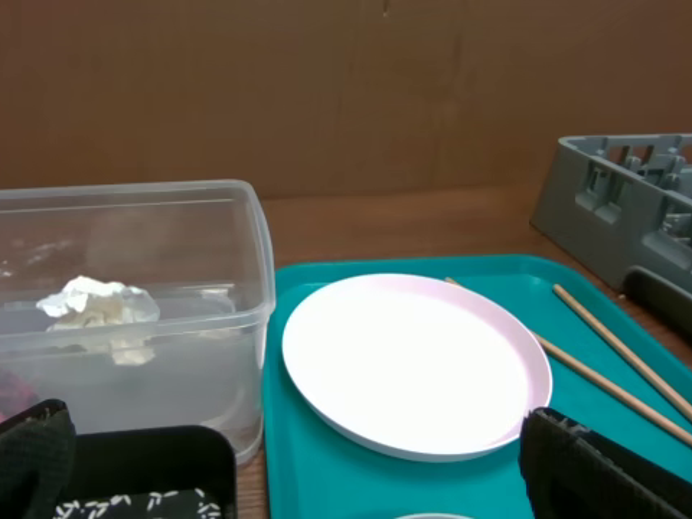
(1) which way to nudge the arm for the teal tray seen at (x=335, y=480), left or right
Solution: right
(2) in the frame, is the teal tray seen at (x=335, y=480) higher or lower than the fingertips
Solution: lower
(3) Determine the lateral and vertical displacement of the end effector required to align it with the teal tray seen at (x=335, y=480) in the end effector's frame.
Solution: right: 0.021 m and down: 0.158 m
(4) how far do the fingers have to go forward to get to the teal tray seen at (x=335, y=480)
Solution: about 0.113 m
